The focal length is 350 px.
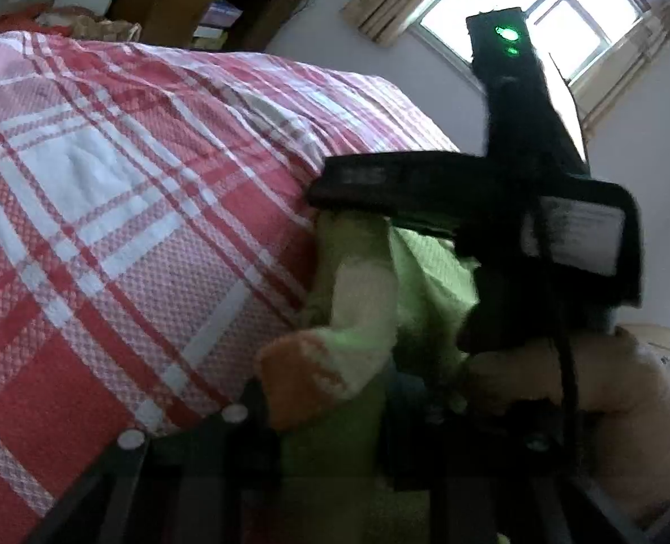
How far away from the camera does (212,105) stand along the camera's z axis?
0.188 meters

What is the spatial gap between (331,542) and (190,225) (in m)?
0.120

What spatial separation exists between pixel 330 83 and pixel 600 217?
0.488 m

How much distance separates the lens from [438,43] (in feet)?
5.588

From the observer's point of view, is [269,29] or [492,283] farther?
[269,29]

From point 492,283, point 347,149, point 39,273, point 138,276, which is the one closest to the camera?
point 39,273

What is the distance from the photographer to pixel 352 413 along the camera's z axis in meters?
0.085

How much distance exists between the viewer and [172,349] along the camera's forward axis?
0.305 ft

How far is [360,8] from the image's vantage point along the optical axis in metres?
1.587

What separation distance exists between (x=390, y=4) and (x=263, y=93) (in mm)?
1913

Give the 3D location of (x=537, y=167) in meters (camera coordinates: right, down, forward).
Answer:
(0.059, -0.030, 0.086)

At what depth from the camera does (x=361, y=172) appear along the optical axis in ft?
0.411

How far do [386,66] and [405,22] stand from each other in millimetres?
317

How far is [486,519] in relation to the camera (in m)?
0.048

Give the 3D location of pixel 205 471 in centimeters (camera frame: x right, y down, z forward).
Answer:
(-2.8, 4.4, 6.2)

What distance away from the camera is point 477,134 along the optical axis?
1898 millimetres

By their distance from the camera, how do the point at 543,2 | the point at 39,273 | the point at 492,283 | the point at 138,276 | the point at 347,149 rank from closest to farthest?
the point at 39,273, the point at 138,276, the point at 492,283, the point at 347,149, the point at 543,2

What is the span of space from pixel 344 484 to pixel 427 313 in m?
0.090

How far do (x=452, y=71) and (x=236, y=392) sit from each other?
86.90 inches

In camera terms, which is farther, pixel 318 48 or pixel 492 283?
pixel 318 48

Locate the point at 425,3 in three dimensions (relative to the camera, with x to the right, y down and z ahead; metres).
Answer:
(0.538, -1.572, 1.527)

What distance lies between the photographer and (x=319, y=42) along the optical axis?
1830mm

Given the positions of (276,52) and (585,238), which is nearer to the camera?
(585,238)
